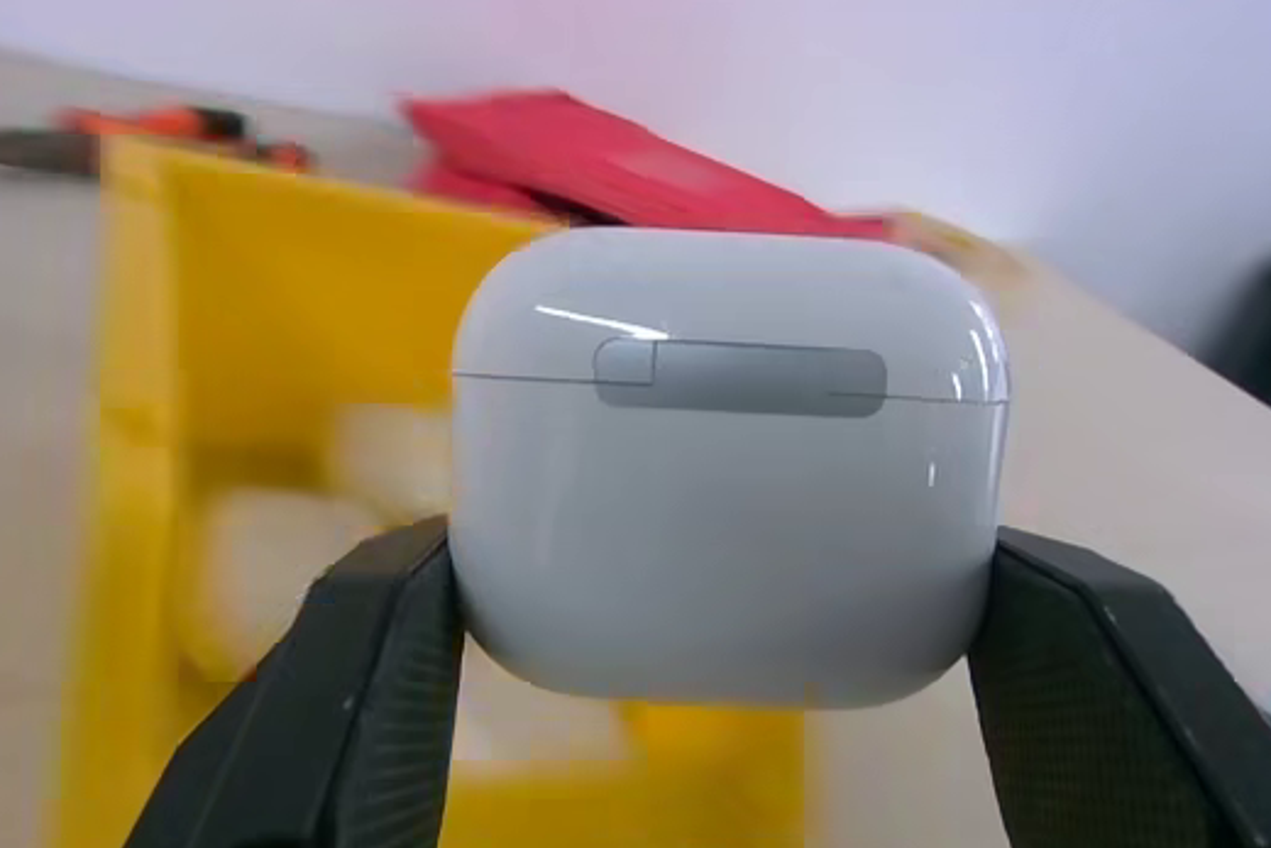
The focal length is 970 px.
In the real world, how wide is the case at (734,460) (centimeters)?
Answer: 4.9
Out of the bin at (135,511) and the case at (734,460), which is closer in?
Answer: case
